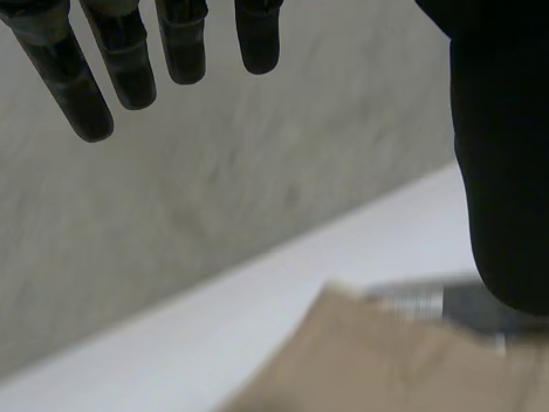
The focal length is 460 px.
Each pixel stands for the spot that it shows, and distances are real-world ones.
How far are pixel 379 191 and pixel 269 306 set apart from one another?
39.7cm

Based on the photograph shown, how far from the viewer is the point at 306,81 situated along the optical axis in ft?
2.520

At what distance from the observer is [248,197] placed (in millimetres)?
735

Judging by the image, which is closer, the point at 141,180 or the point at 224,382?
the point at 224,382

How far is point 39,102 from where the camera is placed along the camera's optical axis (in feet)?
1.971

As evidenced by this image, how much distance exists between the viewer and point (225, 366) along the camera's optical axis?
43.2 cm

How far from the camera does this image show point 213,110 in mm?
703

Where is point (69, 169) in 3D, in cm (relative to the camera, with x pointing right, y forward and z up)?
(-27.6, 62.0, 4.9)

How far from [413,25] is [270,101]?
32.5 centimetres

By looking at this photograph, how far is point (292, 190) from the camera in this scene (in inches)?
30.26

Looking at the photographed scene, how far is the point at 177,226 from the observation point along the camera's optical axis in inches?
27.06

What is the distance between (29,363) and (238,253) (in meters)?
0.333

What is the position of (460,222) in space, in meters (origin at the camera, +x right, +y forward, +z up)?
(0.238, 0.587, -0.022)

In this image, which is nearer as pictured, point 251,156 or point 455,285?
point 455,285

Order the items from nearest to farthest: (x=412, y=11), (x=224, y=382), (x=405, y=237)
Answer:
(x=224, y=382) → (x=405, y=237) → (x=412, y=11)

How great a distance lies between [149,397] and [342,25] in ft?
2.137

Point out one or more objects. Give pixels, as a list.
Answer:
- shorts (399, 411)

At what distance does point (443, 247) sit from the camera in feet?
1.733
